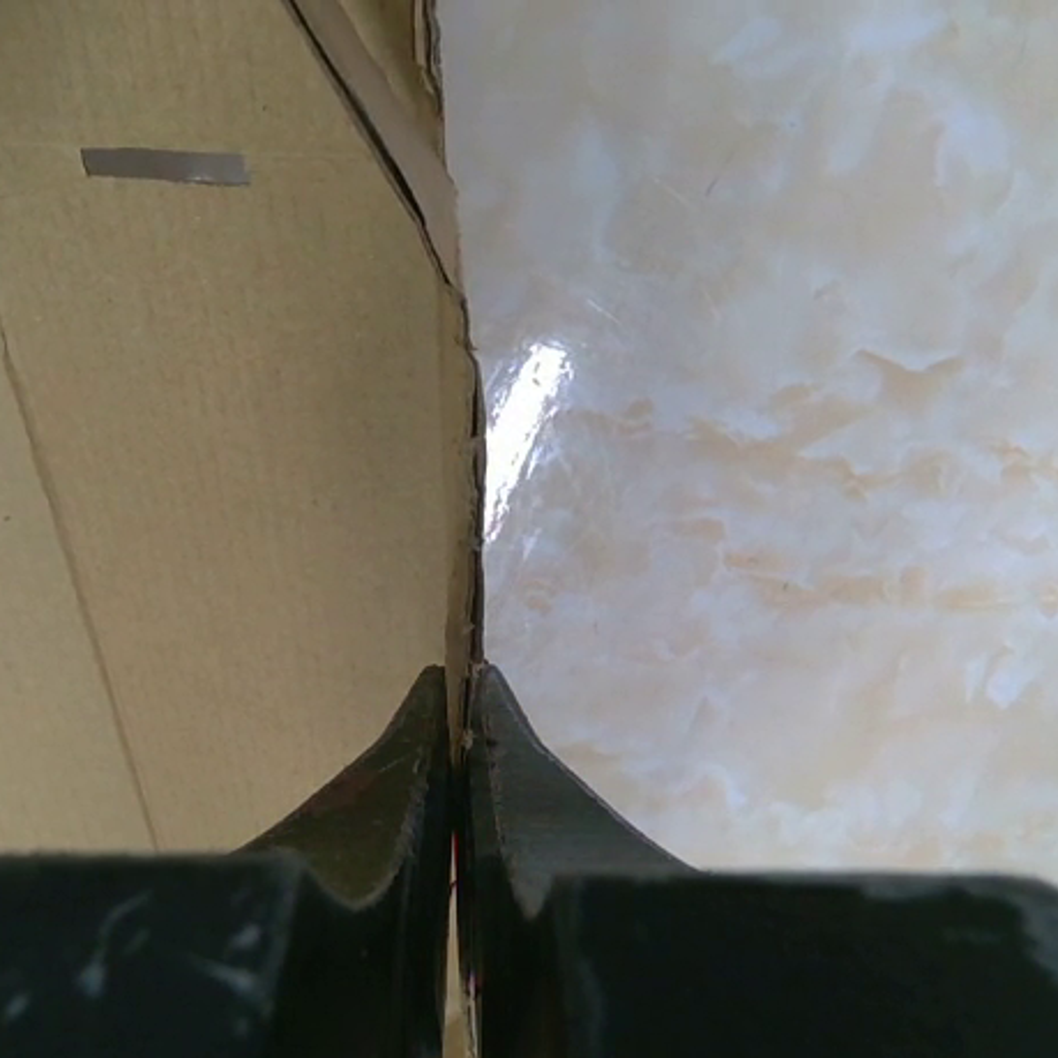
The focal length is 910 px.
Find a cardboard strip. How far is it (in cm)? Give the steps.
Pixel: (187, 167)
Edge pixels: (83, 160), (246, 170)
Apparent size = √((246 − 83)² + (170 − 160)²) = 163 px
Actual size ≈ 3.1 cm
Depth = focal length × actual size / apparent size = 910 × 3.1 / 163 = 17.3 cm
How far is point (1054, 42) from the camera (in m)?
0.200
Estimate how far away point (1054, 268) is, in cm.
21.9
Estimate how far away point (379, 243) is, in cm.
18.2
